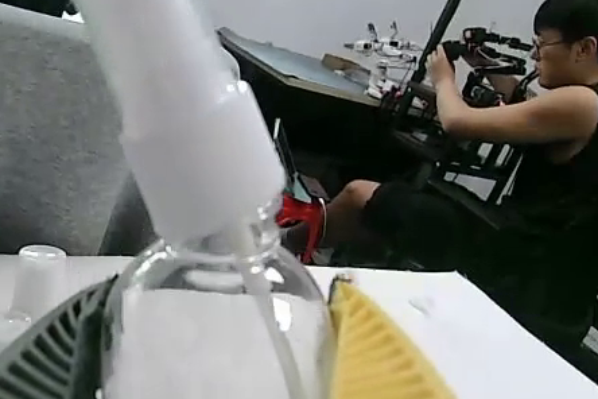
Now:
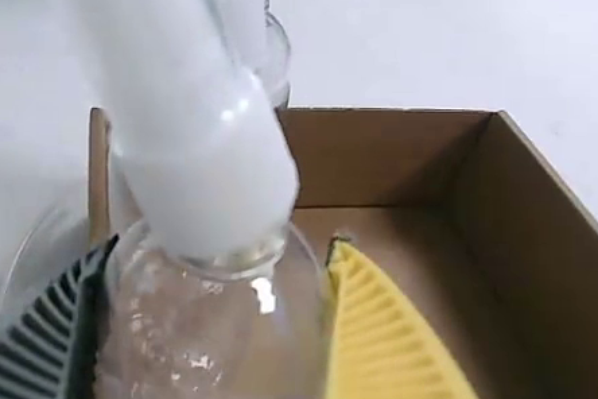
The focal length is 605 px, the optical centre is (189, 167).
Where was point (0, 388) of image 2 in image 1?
on the gripper
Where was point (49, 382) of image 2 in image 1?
on the gripper
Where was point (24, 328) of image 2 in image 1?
on the gripper
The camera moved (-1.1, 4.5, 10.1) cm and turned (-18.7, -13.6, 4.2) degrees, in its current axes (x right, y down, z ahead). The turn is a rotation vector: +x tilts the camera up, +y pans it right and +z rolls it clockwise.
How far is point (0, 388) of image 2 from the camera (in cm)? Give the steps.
Match in image 1: it moves with the camera, so can't triangulate
Depth by eye ≈ 9.1 cm
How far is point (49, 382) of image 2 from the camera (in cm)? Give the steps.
Match in image 1: it moves with the camera, so can't triangulate
Depth by eye ≈ 9.4 cm
